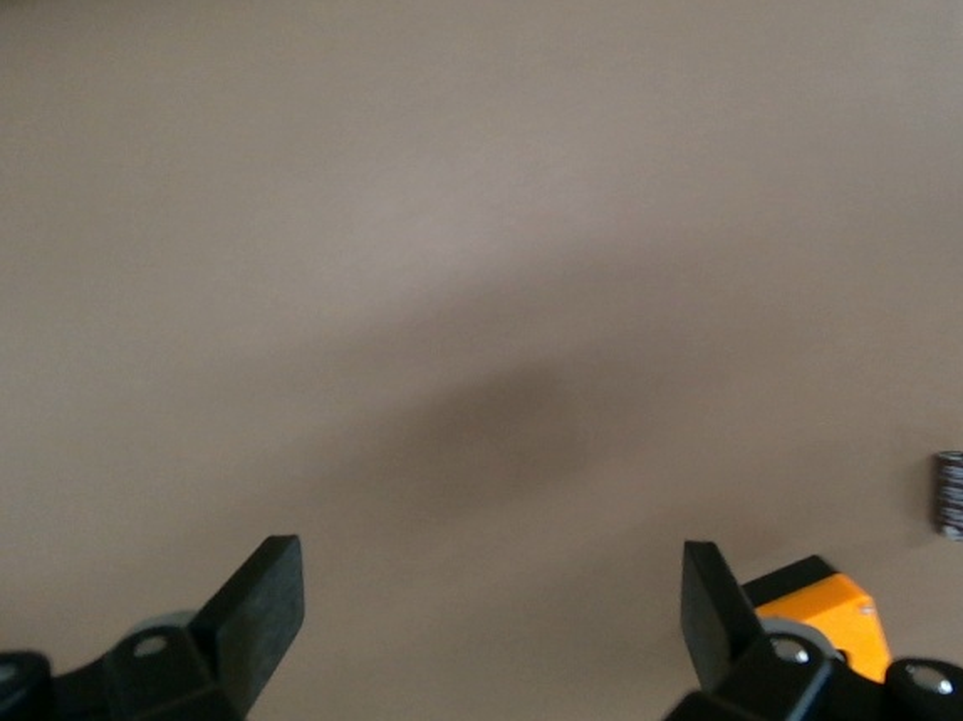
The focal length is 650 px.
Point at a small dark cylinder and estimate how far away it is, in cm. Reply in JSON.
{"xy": [958, 497], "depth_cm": 48.1}
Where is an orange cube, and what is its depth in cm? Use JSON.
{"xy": [821, 602], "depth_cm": 44.8}
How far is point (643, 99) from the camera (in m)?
0.446
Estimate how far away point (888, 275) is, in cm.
47.9
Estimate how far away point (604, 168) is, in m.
0.449
